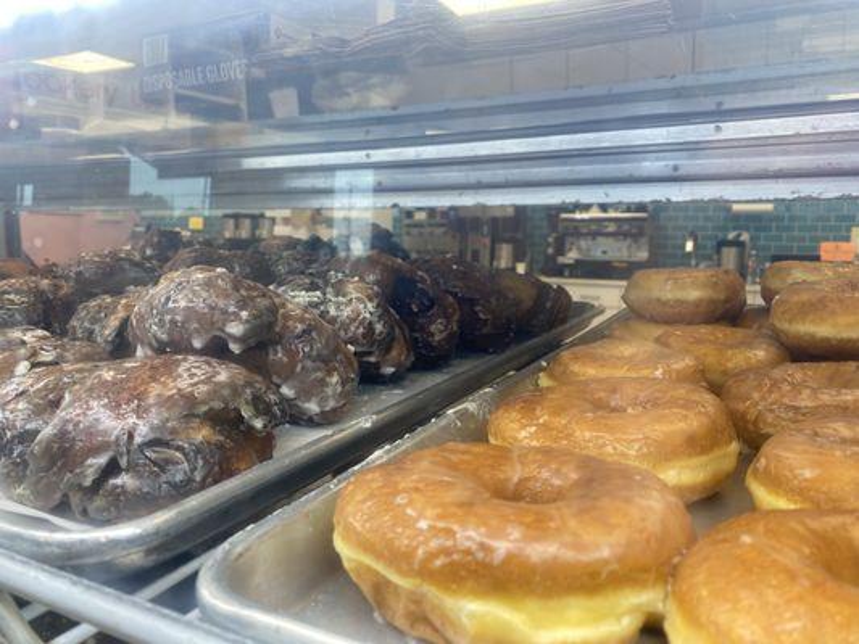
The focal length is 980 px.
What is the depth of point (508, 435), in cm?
38.5
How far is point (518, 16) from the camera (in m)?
0.446
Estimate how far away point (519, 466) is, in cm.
34.4
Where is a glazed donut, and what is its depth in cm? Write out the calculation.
Location: (629, 427)
Edge pixels: (500, 408), (738, 446)
Apparent size = sqrt((738 - 500)^2 + (446 - 408)^2) = 241 px
Actual size ≈ 9.3 cm
Distance from the camera = focal length * actual size / apparent size = 980 * 9.3 / 241 = 37.8 cm
